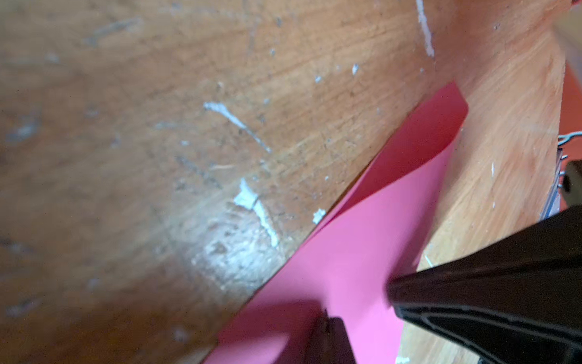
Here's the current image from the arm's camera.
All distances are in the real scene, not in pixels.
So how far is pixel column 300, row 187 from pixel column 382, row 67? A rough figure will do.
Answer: About 0.05 m.
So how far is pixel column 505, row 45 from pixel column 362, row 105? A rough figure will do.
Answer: About 0.17 m.
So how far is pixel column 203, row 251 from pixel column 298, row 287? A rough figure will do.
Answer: About 0.03 m.
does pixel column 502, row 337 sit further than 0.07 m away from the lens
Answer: yes
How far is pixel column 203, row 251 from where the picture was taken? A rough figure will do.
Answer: About 0.07 m.
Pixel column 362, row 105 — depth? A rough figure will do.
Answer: About 0.09 m.
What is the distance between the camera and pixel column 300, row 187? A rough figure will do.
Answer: Depth: 0.08 m.
